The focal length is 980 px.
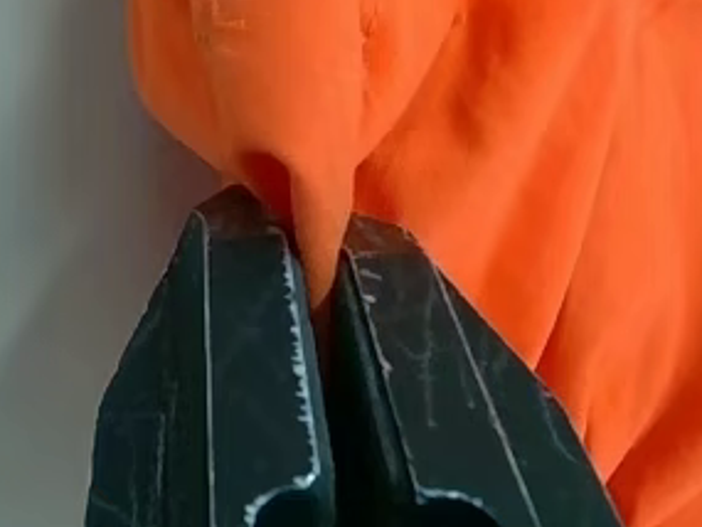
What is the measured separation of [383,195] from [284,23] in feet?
0.088

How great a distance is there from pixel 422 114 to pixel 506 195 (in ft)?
0.044

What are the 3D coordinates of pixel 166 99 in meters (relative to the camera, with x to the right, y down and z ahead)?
(-0.018, -0.016, 0.092)

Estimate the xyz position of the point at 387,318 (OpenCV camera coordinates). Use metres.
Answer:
(0.003, 0.004, 0.073)

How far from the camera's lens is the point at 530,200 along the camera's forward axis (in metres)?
0.110

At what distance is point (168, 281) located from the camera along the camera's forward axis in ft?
0.242

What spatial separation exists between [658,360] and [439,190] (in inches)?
1.78

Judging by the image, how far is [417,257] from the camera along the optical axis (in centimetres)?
7.9

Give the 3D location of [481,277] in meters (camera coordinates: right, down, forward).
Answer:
(0.014, 0.001, 0.109)

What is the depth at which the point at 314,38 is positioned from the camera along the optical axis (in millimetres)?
77

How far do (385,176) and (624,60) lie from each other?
0.038 metres

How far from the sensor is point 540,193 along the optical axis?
0.111 m

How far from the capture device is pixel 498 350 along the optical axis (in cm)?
7.3

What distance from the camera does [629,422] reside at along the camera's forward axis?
0.418 ft

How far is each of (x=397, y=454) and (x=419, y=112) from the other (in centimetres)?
4.6

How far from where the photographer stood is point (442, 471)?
0.064 metres

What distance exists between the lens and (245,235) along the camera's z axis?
75 mm
